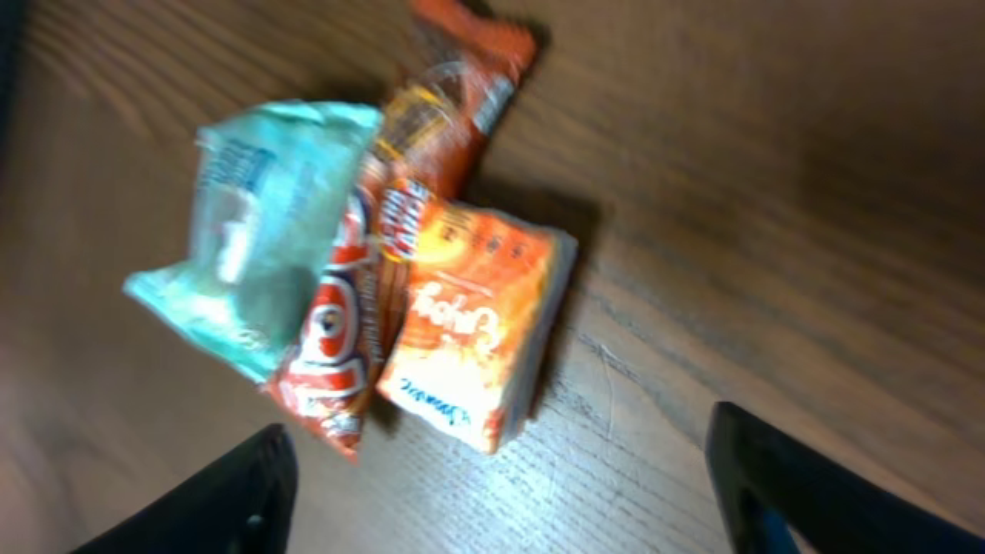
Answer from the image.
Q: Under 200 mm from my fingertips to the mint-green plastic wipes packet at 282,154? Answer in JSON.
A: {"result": true}
